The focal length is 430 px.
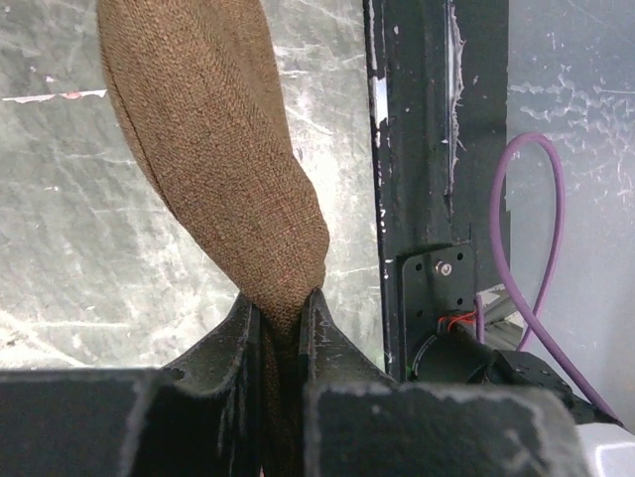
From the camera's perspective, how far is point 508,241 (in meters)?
0.378

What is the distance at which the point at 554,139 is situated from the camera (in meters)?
0.372

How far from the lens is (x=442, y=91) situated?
1.043ft

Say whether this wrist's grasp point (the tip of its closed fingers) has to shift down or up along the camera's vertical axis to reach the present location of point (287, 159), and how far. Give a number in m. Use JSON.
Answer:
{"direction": "up", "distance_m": 0.040}

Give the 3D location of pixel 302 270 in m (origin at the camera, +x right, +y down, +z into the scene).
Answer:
(-0.004, 0.009, 0.120)

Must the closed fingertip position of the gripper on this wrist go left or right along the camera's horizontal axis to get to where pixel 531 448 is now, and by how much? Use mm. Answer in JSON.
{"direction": "right", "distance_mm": 25}

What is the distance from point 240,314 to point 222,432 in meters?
0.059

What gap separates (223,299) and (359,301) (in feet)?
0.353

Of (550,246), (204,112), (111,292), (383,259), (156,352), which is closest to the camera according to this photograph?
(204,112)

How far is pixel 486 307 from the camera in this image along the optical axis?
387mm

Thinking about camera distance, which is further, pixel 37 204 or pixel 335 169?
pixel 335 169

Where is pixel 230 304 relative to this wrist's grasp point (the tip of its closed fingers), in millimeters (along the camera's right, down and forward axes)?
(-51, 27, 148)

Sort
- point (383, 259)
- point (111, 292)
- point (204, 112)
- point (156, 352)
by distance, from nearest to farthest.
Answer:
point (204, 112) → point (111, 292) → point (156, 352) → point (383, 259)

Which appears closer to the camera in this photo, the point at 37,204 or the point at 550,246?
the point at 37,204

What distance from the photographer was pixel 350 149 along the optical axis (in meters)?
0.305

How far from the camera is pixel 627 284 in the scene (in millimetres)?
461

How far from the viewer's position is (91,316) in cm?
26.3

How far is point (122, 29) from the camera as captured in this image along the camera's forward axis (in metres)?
0.100

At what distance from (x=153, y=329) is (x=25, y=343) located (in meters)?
0.073

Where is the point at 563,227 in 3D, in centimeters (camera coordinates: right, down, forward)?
(22.4, -1.0, 39.5)

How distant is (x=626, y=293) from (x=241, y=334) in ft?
1.670

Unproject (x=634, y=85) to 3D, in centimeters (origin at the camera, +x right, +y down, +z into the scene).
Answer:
(29.0, -13.9, 39.5)

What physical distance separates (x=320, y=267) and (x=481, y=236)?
27.4 centimetres

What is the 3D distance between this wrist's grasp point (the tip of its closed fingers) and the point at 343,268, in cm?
17.9

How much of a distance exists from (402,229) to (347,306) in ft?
0.242

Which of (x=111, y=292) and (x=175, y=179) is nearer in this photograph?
(x=175, y=179)

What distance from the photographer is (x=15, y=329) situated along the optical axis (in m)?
0.248
